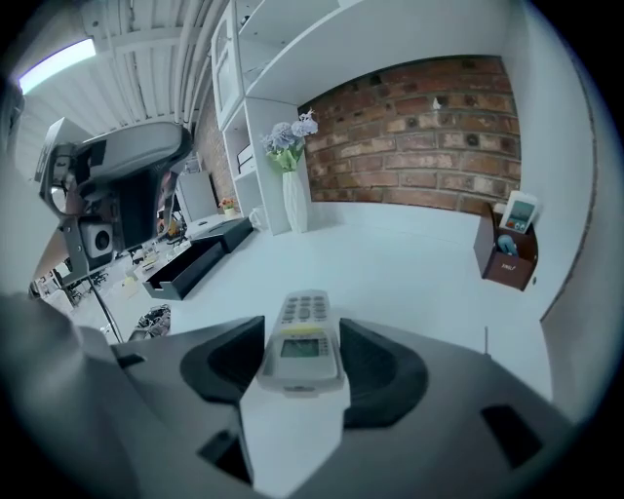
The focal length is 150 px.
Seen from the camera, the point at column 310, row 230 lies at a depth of 0.53 m.
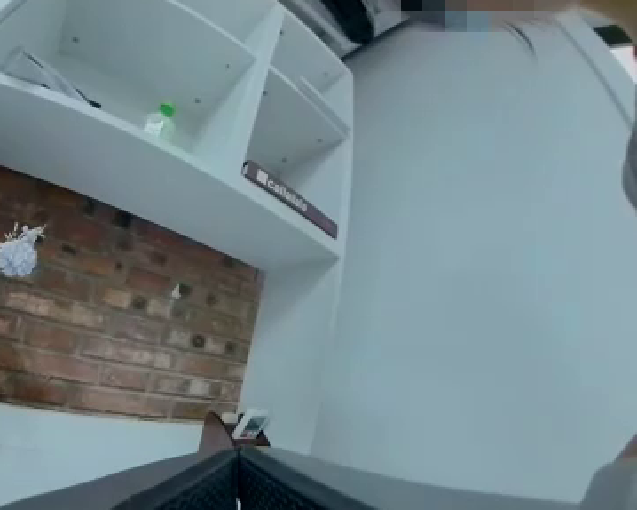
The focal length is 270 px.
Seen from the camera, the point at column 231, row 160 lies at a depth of 0.40 m.
